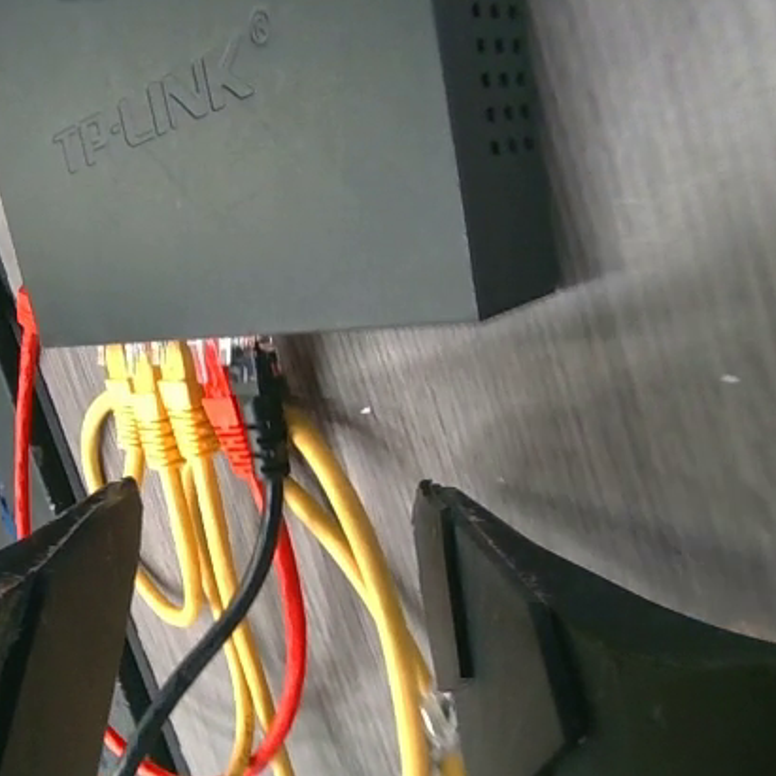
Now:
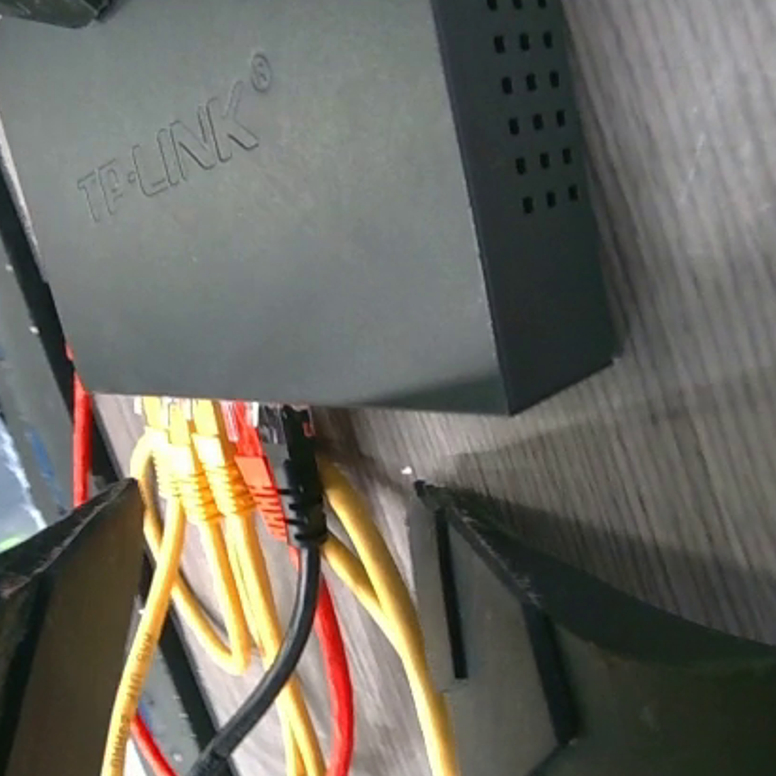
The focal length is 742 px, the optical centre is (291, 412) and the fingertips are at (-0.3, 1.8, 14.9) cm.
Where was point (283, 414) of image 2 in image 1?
[254, 353]
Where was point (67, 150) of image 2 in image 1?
[44, 105]
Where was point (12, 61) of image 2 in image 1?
out of view
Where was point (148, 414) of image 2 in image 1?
[109, 367]
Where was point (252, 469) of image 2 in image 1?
[219, 409]
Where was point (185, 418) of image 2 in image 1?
[152, 364]
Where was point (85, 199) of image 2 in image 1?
[61, 152]
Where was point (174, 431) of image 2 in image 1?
[139, 380]
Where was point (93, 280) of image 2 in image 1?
[63, 232]
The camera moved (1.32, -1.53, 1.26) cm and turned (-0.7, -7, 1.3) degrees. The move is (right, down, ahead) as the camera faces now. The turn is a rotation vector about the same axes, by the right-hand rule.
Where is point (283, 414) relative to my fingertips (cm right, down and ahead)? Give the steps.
Same point in image 1: (254, 353)
Lens distortion: small
With the camera's turn undone = (254, 353) rotated by (0.7, 7, -1.3) degrees = (343, 344)
Parallax in y = 344 - 414 = -70 px
Pixels from centre = 344 - 412 = -68 px
Depth = (focal length * move down - pixels from centre * move ahead) / parallax = (742 * (-1.53) - (-68) * 1.26) / (-70) = (-1135.26 - (-85.68)) / (-70) = -1049.58 / (-70) = 15.0 cm
Right of the camera = (x - centre x) * depth / focal length = (283 - 291) * 15.0 / 742 = -0.2 cm
Down from the camera = (y - centre y) * depth / focal length = (414 - 412) * 15.0 / 742 = 0.0 cm
From the fingertips = (right, down, depth) - fingertips = (-0.2, 0.0, 15.0) - (-0.3, 1.8, 14.9) = (0.1, -1.8, 0.1) cm
Between the fingers? maybe
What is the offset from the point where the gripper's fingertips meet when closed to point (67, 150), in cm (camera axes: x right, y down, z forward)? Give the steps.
Same point in image 1: (44, 105)
Lens distortion: small
With the camera's turn undone = (44, 105) rotated by (0.7, 7, -1.3) degrees = (134, 109)
Parallax in x = 134 - 67 = 67 px
Pixels from centre = 134 - 291 = -157 px
Depth = (focal length * move right - pixels from centre * move ahead) / parallax = (742 * 1.32 - (-157) * 1.26) / 67 = (979.44 - (-197.82)) / 67 = 1177.26 / 67 = 17.6 cm
Right of the camera = (x - centre x) * depth / focal length = (67 - 291) * 17.6 / 742 = -5.3 cm
Down from the camera = (y - centre y) * depth / focal length = (150 - 412) * 17.6 / 742 = -6.2 cm
From the fingertips = (right, down, depth) - fingertips = (-5.3, -6.2, 17.6) - (-0.3, 1.8, 14.9) = (-5.0, -8.0, 2.7) cm
Between the fingers? no
